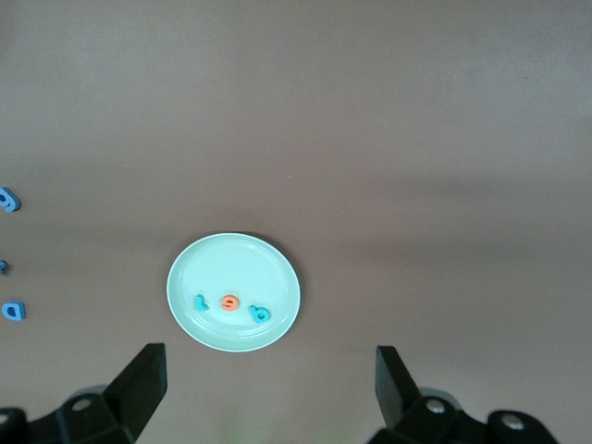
The blue plate near (223, 265) left of the gripper?
Answer: yes
How far to go forward till I'm level with the blue plate near (223, 265)? No need to be exact.
Answer: around 0.37 m
